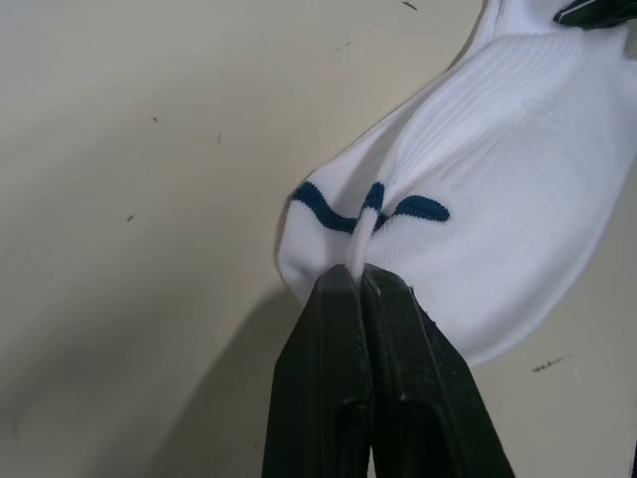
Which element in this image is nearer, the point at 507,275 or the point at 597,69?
the point at 507,275

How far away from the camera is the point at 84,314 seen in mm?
88

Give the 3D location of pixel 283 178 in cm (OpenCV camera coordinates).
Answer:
(-1.1, -1.8, 11.7)

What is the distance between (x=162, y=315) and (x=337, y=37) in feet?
0.407

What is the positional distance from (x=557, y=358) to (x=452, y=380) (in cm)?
9.4

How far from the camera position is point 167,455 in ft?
0.271

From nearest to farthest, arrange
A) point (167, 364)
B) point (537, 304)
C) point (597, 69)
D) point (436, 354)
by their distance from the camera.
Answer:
point (436, 354), point (167, 364), point (537, 304), point (597, 69)

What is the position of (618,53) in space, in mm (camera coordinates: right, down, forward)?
(143, -88, 185)

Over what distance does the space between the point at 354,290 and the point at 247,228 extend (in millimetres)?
42

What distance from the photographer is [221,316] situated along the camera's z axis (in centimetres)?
9.7

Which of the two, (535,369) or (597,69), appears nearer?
(535,369)

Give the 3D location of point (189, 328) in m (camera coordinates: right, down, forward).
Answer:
(-0.031, 0.022, 0.093)

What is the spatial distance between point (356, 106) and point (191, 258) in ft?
0.266

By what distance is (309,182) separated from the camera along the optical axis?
118 millimetres

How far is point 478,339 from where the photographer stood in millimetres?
110

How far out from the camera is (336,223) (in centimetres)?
10.8

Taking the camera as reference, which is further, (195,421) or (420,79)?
(420,79)

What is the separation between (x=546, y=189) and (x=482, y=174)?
27 millimetres

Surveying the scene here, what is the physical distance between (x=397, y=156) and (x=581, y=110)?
0.096 meters

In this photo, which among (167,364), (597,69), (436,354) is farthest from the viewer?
(597,69)

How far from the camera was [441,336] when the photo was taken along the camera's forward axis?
70 millimetres

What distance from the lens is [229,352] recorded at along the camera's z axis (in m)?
0.095

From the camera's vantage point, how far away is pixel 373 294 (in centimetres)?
7.5
